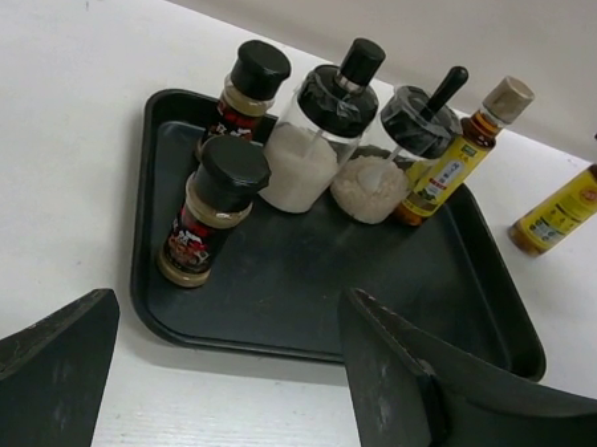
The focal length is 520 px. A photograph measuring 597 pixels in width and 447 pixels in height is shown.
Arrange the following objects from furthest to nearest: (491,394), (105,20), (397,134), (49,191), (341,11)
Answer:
(341,11)
(105,20)
(397,134)
(49,191)
(491,394)

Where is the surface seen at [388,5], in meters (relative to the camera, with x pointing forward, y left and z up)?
(0.645, -0.106, 0.261)

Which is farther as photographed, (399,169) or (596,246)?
(596,246)

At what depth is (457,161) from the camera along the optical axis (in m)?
0.462

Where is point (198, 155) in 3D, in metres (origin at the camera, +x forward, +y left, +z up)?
(0.424, 0.083, 0.056)

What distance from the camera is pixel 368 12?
64.9cm

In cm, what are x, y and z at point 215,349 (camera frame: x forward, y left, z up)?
(30.5, 5.0, -7.6)

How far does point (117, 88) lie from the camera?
1.444ft

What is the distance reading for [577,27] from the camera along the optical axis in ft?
2.278

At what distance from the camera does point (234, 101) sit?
15.00 inches

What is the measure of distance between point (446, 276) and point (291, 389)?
213 millimetres

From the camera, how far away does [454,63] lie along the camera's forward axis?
2.349ft

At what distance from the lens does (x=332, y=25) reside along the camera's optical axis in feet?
2.159

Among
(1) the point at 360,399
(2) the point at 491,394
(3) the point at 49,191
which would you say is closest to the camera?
(2) the point at 491,394

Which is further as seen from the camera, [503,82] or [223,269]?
[503,82]

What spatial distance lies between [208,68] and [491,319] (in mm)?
360

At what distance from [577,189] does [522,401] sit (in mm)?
521

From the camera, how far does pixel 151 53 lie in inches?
19.48

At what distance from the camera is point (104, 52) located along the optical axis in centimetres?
46.3

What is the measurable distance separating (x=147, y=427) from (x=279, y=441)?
3.17 inches

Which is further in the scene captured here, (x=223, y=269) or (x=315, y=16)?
(x=315, y=16)

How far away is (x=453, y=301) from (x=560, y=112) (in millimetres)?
475

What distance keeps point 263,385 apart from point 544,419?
29.1 centimetres
